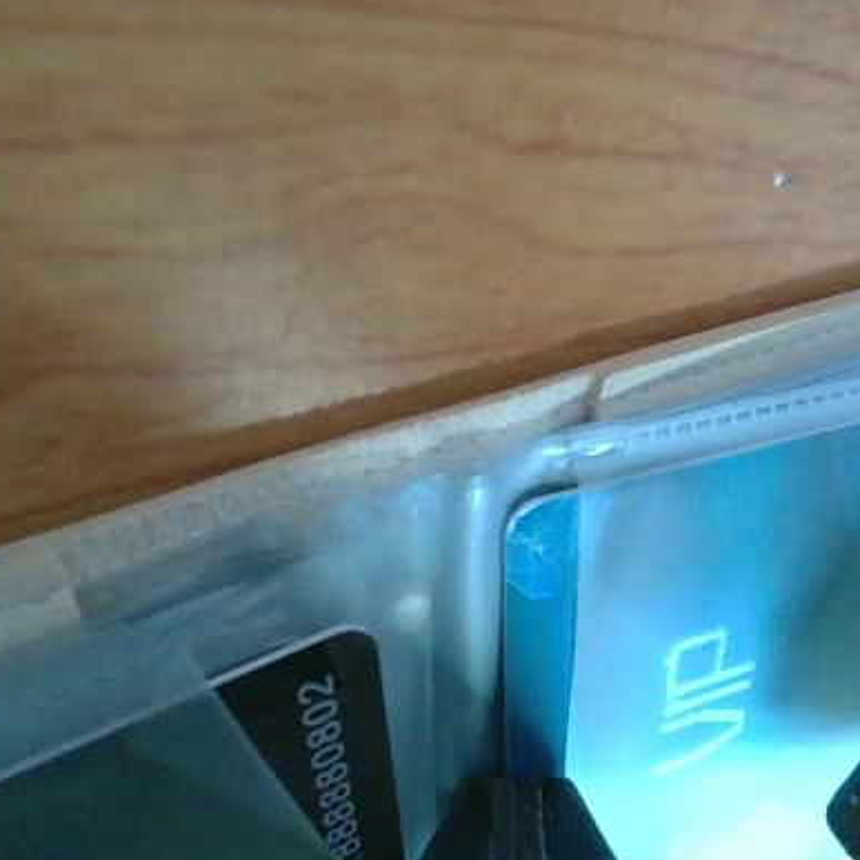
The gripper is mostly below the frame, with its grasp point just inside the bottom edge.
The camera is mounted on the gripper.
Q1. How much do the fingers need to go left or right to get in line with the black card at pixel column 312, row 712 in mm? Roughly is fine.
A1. left by 14

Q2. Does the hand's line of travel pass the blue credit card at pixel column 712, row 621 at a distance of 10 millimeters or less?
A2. Nope

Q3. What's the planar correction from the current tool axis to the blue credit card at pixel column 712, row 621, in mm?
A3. right by 21, then up by 23

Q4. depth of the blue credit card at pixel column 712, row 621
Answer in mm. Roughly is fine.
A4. 92

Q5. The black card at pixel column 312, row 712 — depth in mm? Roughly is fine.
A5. 61

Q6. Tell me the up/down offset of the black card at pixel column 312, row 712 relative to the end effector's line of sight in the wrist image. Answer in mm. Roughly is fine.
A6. up by 33

